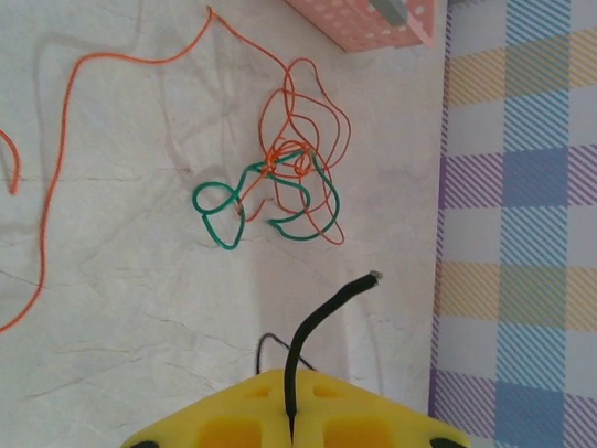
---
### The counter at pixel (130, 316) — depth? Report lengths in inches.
9.2

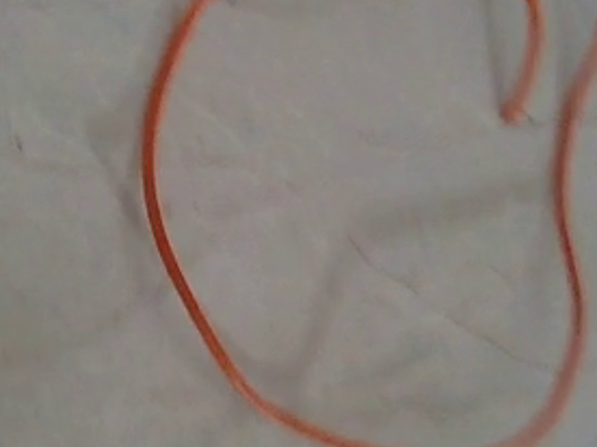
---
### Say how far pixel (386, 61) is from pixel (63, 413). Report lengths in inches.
3.1

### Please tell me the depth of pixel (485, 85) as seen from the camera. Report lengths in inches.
6.4

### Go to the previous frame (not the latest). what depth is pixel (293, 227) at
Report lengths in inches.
14.0

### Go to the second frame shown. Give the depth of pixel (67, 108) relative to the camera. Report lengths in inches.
4.7

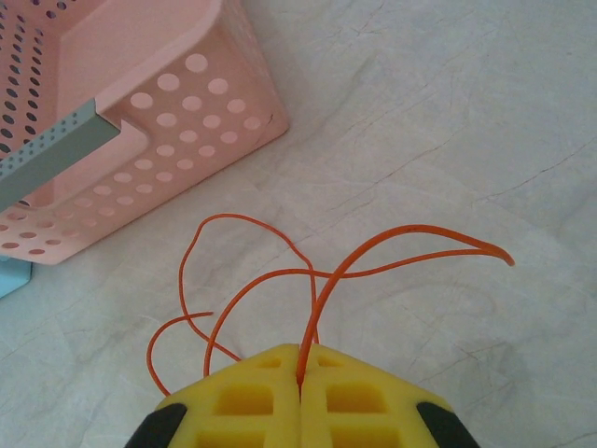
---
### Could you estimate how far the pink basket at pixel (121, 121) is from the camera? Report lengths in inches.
6.0

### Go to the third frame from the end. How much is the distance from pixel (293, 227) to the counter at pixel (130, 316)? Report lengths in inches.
6.2

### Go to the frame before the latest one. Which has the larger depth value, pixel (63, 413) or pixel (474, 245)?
pixel (474, 245)

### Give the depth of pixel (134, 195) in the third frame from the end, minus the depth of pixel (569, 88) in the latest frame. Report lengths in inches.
3.2

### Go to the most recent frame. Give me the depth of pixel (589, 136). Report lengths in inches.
5.7

